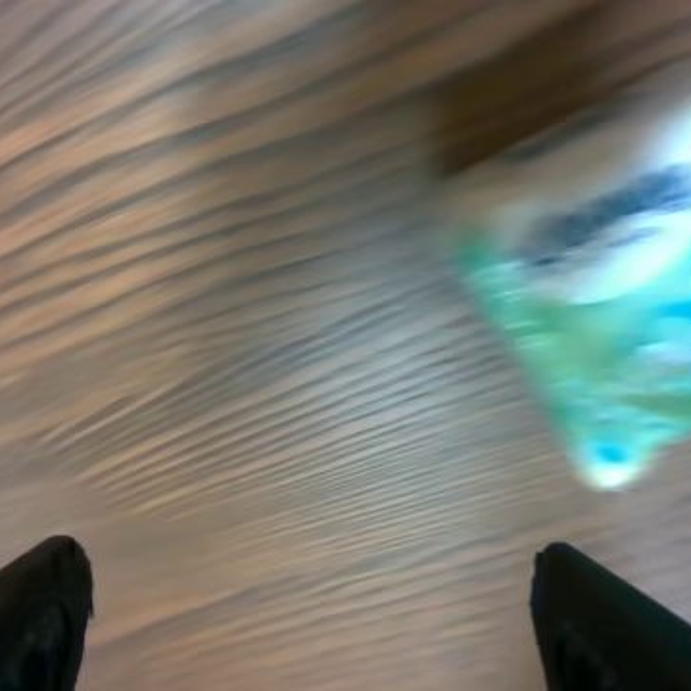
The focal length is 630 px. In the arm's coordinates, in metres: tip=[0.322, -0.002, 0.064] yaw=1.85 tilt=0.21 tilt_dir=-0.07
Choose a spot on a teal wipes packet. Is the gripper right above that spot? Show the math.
Teal wipes packet: pixel (638, 262)
Spot straight below the gripper: (337, 318)
Gap right in the image ≈ 0.052 m
Gap up in the image ≈ 0.033 m
Image right, in the arm's axes = (cos(yaw), sin(yaw)) = (cos(1.85), sin(1.85)) = (-0.276, 0.961)
Image up, in the arm's axes = (-sin(yaw), cos(yaw)) = (-0.961, -0.276)
Move = gap right · image right + gap up · image up = 0.052 · (-0.276, 0.961) + 0.033 · (-0.961, -0.276) = (-0.046, 0.041) m
Goal = tip + move = (0.322, -0.002) + (-0.046, 0.041) = (0.276, 0.039) m
Distance to move = √((-0.046)² + 0.041²) = 0.062 m
Lined up (within 0.02 m)? 0.062 ≥ 0.02, so no
